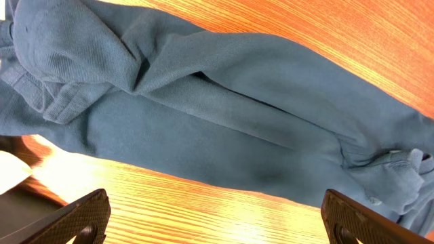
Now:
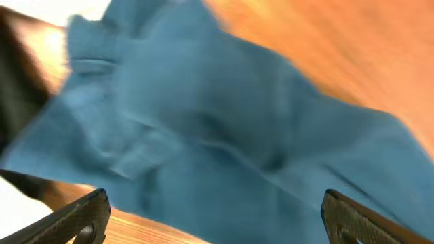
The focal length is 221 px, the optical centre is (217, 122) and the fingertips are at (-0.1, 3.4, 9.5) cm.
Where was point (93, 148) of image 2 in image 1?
[32, 108]
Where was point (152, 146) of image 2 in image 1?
[69, 96]
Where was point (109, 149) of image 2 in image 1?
[41, 106]
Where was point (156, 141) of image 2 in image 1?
[69, 93]
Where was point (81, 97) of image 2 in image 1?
[14, 75]
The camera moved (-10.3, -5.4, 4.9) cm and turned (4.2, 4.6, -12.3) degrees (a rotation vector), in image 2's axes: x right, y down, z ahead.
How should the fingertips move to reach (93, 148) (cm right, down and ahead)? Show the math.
Match in image 1: (32, 108)
Lens distortion: small
Corrected for the turn = (32, 108) rotated by (-4.2, -4.6, 12.3) degrees = (8, 80)
Disparity in x = 8 - 93 = -85 px
Pixels from centre = 8 - 217 = -209 px
Depth = (focal length · move right - pixels from centre · move ahead) / disparity = (221 · (-10.3) - (-209) · 4.9) / (-85) = (-2276.3 - (-1024.1)) / (-85) = -1252.2 / (-85) = 14.7 cm
Right of the camera = (x - centre x) · depth / focal length = (93 - 217) · 14.7 / 221 = -8.2 cm
Down from the camera = (y - centre y) · depth / focal length = (148 - 122) · 14.7 / 221 = 1.7 cm
From the fingertips = (right, down, depth) - fingertips = (-8.2, 1.7, 14.7) - (-0.1, 3.4, 9.5) = (-8.1, -1.7, 5.2) cm
Between the fingers? no
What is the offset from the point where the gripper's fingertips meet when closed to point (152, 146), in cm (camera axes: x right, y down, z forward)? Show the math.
Match in image 1: (69, 96)
Lens distortion: small
Corrected for the turn = (69, 96) rotated by (-4.2, -4.6, 12.3) degrees = (52, 77)
Disparity in x = 52 - 152 = -100 px
Pixels from centre = 52 - 217 = -165 px
Depth = (focal length · move right - pixels from centre · move ahead) / disparity = (221 · (-10.3) - (-165) · 4.9) / (-100) = (-2276.3 - (-808.5)) / (-100) = -1467.8 / (-100) = 14.7 cm
Right of the camera = (x - centre x) · depth / focal length = (152 - 217) · 14.7 / 221 = -4.3 cm
Down from the camera = (y - centre y) · depth / focal length = (146 - 122) · 14.7 / 221 = 1.6 cm
From the fingertips = (right, down, depth) - fingertips = (-4.3, 1.6, 14.7) - (-0.1, 3.4, 9.5) = (-4.2, -1.8, 5.2) cm
Between the fingers? no
